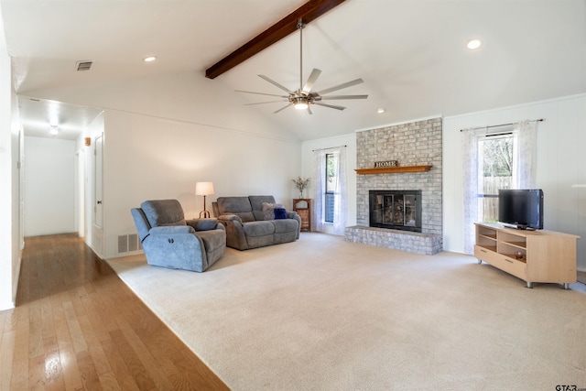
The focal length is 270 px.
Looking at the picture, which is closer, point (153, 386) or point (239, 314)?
point (153, 386)

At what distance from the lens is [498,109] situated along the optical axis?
186 inches

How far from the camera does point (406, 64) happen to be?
427 cm

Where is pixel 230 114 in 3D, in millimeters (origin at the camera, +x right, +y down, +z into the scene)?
(-1474, -1893, 6434)

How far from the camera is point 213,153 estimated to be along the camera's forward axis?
6.16 m

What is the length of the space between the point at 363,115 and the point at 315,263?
11.5 feet

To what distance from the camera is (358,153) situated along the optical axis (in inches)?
267

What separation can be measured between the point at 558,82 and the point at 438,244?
303cm

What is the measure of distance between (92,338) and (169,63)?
416 centimetres

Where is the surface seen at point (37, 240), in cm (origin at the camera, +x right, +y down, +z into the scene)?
(-575, 101, 615)

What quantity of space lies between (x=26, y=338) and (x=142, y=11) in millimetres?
3061

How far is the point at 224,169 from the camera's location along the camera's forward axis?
21.0ft

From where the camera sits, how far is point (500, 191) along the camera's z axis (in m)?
4.26

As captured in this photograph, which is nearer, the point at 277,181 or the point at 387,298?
the point at 387,298

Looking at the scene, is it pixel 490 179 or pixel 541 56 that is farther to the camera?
pixel 490 179

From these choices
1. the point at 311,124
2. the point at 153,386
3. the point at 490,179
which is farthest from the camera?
the point at 311,124

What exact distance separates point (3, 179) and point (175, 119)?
313 cm

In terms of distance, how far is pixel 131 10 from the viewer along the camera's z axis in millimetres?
2584

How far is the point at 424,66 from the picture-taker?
4.23 meters

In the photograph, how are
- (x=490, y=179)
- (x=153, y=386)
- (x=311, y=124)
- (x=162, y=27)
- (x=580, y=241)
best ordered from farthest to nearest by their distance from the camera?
(x=311, y=124) > (x=490, y=179) > (x=580, y=241) > (x=162, y=27) > (x=153, y=386)

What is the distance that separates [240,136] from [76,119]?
319 centimetres

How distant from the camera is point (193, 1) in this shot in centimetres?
288

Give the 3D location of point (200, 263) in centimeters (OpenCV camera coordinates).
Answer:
(-132, 96, 388)
